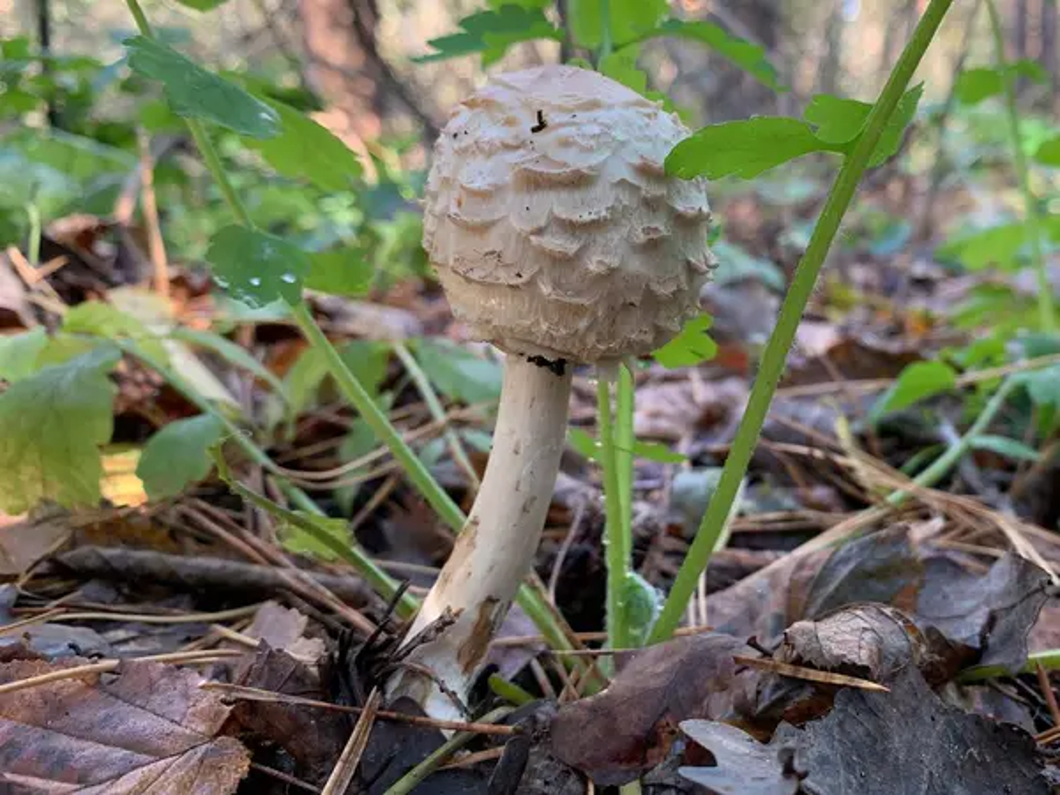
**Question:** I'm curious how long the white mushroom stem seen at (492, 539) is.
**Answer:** 7.8 cm

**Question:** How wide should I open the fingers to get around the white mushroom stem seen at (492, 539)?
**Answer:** 1.6 cm

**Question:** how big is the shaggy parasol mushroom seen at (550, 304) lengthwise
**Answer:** 12.3 cm

